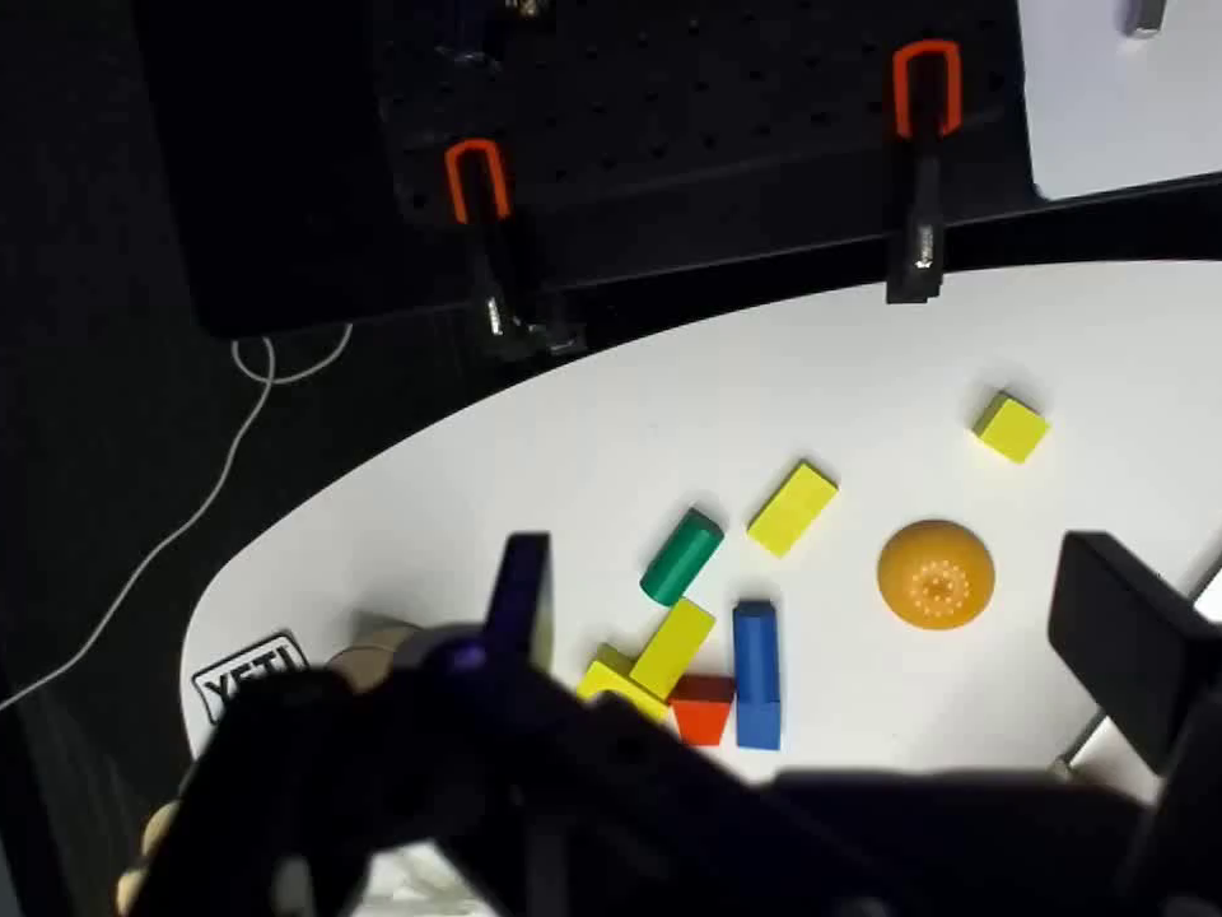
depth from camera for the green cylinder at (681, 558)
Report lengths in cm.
About 61.3 cm from the camera.
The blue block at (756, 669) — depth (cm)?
Roughly 60.8 cm from the viewpoint.
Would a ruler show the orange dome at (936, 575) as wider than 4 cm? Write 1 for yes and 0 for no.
1
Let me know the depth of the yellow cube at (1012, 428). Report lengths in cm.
Approximately 55.6 cm.
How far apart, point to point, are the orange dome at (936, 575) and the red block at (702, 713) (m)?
Roughly 0.178 m.
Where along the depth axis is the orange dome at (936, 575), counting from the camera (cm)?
58.4 cm from the camera.
